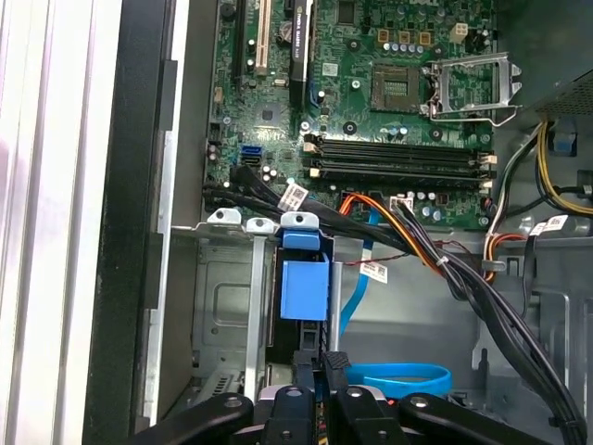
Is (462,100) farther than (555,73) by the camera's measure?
Yes

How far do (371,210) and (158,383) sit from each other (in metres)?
0.187

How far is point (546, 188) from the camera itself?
0.288m

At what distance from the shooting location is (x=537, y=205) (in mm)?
325

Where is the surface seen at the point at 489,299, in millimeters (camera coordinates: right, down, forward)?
(121, 45, 227)

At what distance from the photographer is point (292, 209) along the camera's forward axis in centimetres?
24.2

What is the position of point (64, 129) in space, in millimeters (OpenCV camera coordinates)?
(-208, -89, 328)

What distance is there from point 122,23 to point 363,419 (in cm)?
17.5

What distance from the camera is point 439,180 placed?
0.291 m

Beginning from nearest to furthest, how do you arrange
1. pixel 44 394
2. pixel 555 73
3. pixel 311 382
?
pixel 311 382 → pixel 555 73 → pixel 44 394

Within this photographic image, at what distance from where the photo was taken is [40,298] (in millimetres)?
317

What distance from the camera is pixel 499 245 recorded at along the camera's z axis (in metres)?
0.290

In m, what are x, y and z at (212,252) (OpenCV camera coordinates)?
(-0.072, 0.022, 0.321)

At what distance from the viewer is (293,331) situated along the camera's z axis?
6.64 inches

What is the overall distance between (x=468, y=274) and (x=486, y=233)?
90mm

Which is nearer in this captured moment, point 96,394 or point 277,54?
point 96,394

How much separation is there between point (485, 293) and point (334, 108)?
0.189 metres

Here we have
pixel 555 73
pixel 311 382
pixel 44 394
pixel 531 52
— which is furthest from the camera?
pixel 44 394

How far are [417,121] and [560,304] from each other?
0.579 feet

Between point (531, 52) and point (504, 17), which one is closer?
point (531, 52)

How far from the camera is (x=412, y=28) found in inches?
12.65

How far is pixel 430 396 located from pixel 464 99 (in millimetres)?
288

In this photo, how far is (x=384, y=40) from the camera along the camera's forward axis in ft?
1.049
